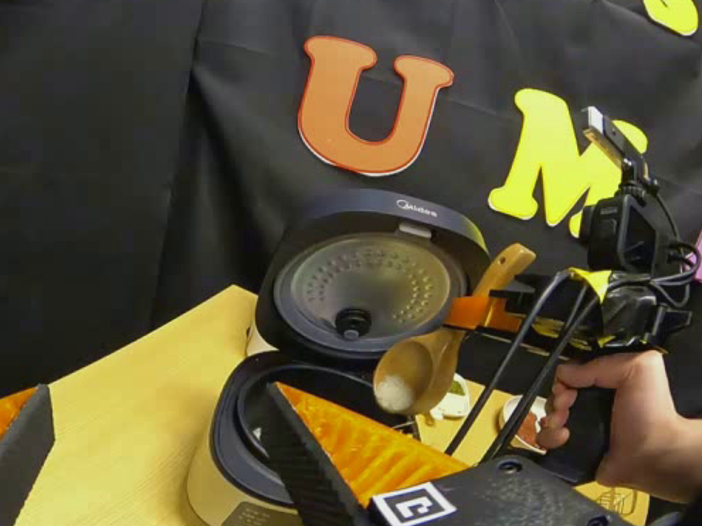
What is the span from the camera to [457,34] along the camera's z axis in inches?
33.87

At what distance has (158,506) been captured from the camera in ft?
1.276

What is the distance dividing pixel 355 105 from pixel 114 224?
614 mm

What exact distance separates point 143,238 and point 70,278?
0.707 ft

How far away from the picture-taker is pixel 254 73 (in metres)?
0.917

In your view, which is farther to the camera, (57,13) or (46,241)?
(46,241)

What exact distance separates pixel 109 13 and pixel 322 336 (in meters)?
0.759

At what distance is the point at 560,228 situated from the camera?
927 mm

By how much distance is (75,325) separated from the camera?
0.896 meters

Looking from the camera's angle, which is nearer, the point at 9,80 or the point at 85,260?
the point at 9,80

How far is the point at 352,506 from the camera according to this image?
0.091m

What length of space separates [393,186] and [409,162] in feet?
0.220

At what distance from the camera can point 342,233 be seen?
1.267 ft

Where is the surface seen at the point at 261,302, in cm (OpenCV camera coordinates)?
(-8.9, 4.6, 45.5)

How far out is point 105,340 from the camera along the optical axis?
1.003 meters

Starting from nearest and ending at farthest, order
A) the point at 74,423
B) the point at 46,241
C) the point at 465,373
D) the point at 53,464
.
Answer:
the point at 53,464, the point at 74,423, the point at 46,241, the point at 465,373

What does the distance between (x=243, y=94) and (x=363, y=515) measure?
3.281ft

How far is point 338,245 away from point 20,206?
634 mm

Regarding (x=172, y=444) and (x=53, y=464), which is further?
(x=172, y=444)

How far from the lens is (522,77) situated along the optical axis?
0.860 meters

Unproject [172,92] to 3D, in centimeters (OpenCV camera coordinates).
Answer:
(-37.7, -42.8, 87.4)

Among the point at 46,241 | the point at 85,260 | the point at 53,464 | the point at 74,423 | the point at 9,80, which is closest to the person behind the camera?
the point at 53,464

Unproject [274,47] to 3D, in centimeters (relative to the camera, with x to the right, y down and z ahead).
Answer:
(-14.2, -54.6, 90.6)
